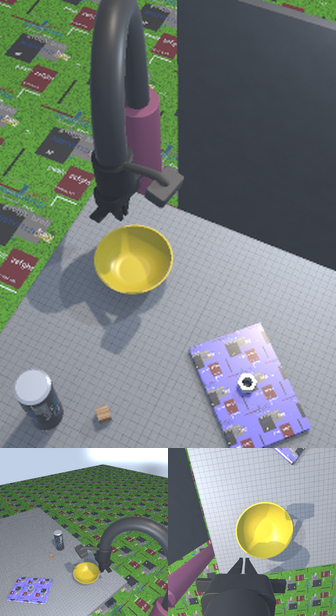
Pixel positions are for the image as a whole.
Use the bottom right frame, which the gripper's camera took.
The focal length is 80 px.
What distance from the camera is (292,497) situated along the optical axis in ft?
0.716

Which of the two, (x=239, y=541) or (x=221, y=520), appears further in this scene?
(x=221, y=520)

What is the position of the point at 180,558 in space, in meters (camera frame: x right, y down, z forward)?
(-0.465, 0.168, 0.508)

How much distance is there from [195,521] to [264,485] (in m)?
0.742

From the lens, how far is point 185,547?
21.94 inches

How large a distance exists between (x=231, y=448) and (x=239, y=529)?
194 millimetres

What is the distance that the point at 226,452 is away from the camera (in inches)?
7.48

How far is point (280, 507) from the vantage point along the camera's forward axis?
179 millimetres

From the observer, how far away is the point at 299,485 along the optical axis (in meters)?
0.213

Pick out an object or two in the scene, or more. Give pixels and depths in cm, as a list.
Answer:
- bowl [264, 530]: 22.9 cm

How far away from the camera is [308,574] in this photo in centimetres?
105.3

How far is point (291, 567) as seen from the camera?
262mm

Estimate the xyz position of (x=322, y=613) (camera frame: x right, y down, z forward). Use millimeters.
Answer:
(1036, 1180, 1197)

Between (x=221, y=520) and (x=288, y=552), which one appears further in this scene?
(x=288, y=552)

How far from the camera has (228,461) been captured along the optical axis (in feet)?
0.637

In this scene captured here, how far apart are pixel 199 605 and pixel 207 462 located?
1591 mm

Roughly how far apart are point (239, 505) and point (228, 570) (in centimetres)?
20.1
